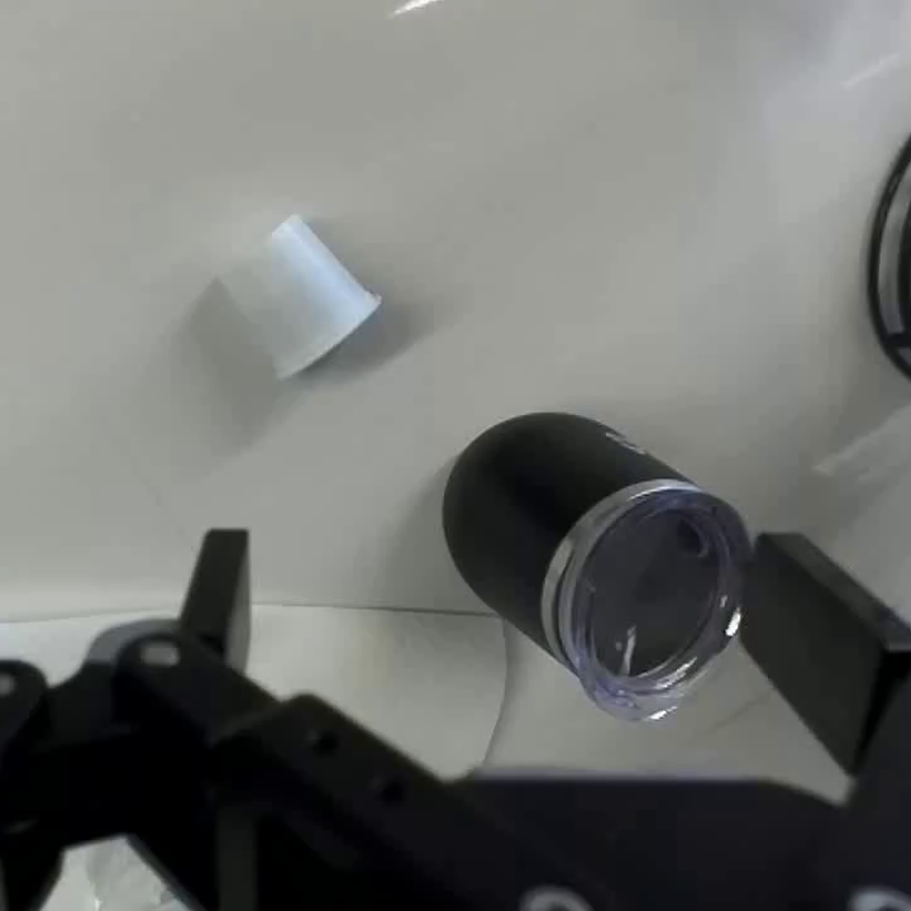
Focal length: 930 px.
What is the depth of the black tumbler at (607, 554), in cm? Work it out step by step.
Real size ≈ 12.9 cm
Edge pixels: (477, 438), (719, 653)
Apparent size = √((719 - 477)² + (653 - 438)²) = 324 px
Depth = focal length × real size / apparent size = 930 × 12.9 / 324 = 37.0 cm
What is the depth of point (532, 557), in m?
0.345
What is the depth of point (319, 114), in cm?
35.3
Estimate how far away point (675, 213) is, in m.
0.407
